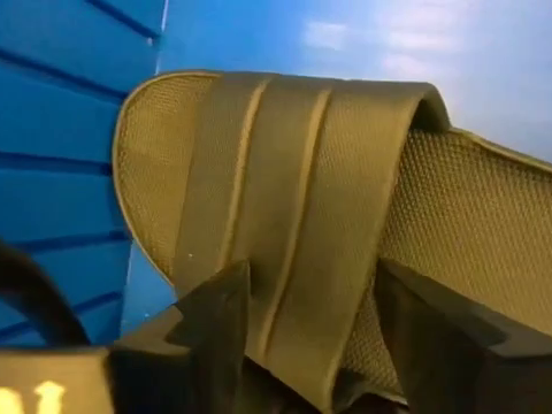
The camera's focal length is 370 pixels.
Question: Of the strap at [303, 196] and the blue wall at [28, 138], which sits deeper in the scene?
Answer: It's the blue wall.

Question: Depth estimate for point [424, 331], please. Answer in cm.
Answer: The depth is 7.6 cm.

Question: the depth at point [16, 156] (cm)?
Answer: It's about 13.0 cm away.

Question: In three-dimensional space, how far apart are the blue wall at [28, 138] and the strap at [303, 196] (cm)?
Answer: ~10.1 cm

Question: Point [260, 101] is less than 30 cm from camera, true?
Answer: yes

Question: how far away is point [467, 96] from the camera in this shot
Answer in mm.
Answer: Point [467, 96] sits about 130 mm away.

